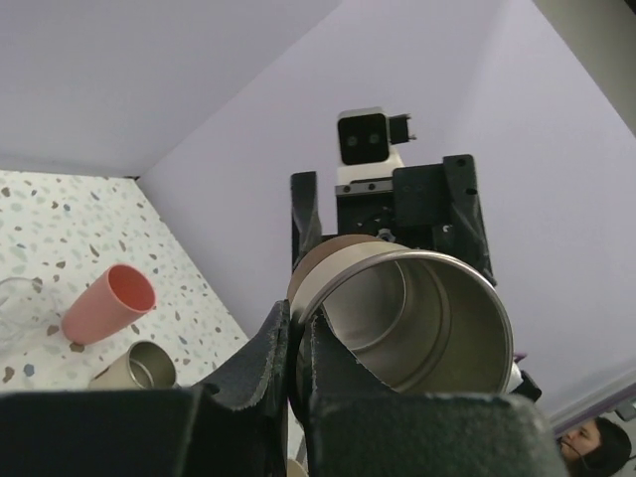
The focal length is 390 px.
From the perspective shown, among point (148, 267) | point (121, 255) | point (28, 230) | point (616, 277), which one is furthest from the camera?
point (616, 277)

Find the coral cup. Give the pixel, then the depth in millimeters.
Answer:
(107, 303), 481 millimeters

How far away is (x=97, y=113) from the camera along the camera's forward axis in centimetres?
65.1

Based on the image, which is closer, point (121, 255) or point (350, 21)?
point (121, 255)

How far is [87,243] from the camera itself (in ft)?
2.134

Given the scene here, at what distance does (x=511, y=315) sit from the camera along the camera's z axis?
852 millimetres

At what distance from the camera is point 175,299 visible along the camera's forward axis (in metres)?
0.764

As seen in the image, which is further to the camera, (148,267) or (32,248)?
(148,267)

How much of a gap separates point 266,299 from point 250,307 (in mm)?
46

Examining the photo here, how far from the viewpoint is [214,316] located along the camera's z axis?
2.774 feet

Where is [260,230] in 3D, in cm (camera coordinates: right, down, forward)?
(-15.3, -2.8, 93.6)

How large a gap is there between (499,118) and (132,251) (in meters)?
0.791

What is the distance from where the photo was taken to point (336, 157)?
886mm

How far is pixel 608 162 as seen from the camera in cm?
78.2

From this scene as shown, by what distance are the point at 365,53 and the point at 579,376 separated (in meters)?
0.850

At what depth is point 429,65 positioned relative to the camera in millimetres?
825

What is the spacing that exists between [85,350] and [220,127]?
590mm

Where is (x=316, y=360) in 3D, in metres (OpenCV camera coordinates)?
(-0.002, 0.027, 0.088)
